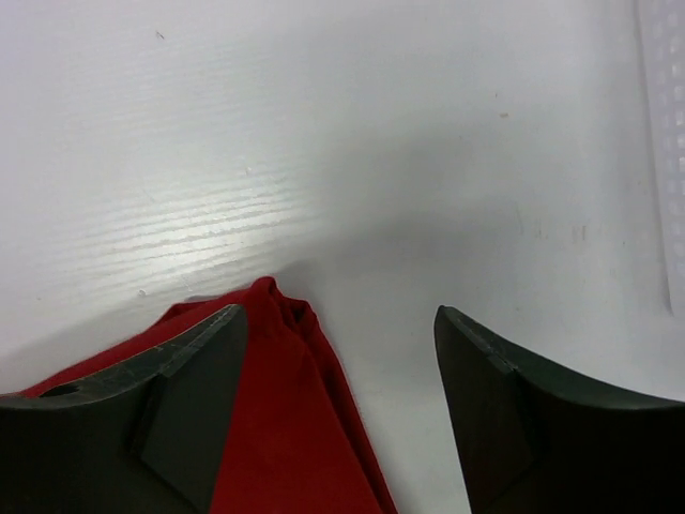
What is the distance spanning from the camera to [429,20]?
21.2cm

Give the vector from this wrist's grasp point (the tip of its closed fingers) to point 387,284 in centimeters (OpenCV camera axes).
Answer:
(2.6, -0.5, 7.6)

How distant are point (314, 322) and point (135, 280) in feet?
0.316

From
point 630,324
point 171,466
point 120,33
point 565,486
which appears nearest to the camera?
point 565,486

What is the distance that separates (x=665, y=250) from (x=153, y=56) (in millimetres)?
288

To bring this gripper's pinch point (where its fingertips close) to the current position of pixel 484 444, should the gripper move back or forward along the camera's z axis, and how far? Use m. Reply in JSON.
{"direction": "back", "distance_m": 0.053}

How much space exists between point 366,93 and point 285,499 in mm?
217

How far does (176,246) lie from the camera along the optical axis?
0.717ft

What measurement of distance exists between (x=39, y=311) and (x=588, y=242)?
29.6cm

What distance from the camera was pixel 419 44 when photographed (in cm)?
21.3

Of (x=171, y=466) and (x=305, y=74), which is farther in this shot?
(x=305, y=74)

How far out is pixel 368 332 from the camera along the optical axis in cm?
22.8

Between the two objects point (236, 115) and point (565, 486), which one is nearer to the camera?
point (565, 486)

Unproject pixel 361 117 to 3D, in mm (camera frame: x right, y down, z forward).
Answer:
(12, -71, 216)

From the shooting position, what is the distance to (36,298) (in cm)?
21.8

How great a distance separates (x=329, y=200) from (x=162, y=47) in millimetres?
113

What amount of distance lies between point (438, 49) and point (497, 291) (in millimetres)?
130

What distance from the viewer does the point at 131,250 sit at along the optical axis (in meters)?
0.218

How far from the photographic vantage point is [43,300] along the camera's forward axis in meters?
0.218

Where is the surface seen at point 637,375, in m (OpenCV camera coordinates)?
(0.170, 0.068, 0.237)

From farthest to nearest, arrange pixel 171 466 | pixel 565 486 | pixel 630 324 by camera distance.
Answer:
pixel 630 324, pixel 171 466, pixel 565 486

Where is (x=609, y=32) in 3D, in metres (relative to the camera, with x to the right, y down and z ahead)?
(0.141, -0.116, 0.217)

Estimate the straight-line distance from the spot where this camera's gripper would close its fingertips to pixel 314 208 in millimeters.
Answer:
85

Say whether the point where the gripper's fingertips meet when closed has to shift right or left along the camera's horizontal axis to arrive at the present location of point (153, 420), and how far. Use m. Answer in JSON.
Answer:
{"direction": "left", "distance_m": 0.035}

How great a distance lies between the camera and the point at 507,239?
0.226 m

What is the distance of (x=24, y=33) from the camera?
20.5 cm
